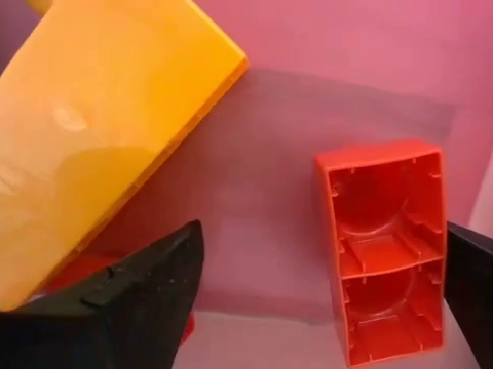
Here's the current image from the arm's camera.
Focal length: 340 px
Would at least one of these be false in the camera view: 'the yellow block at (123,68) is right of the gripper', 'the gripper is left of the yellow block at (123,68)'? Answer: yes
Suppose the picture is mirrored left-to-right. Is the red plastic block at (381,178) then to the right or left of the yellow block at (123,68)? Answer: left
